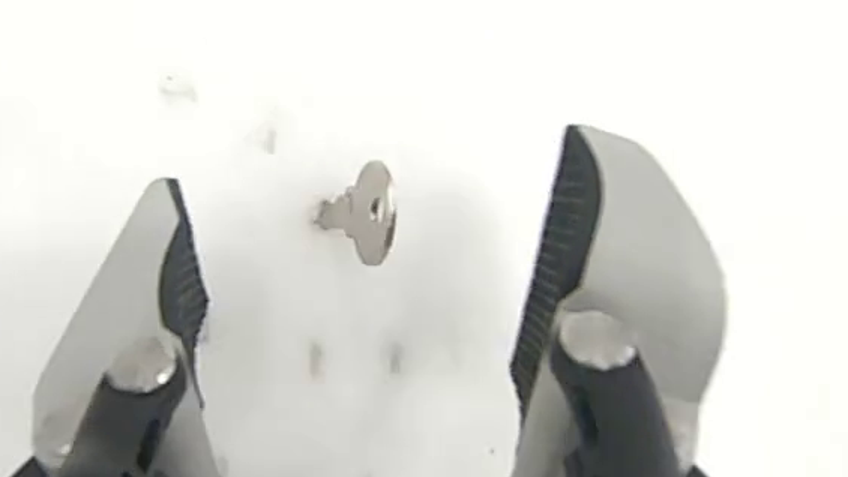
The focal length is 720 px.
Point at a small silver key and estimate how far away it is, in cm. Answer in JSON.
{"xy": [369, 212], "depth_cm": 15.6}
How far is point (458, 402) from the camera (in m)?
0.157
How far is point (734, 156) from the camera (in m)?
0.175
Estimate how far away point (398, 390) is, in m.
0.155
